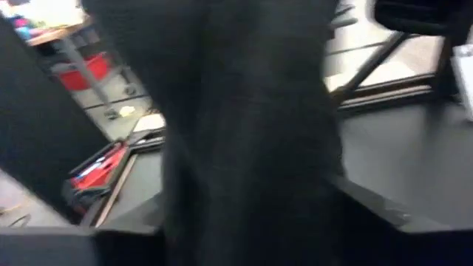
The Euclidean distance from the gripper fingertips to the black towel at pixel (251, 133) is 2 inches.
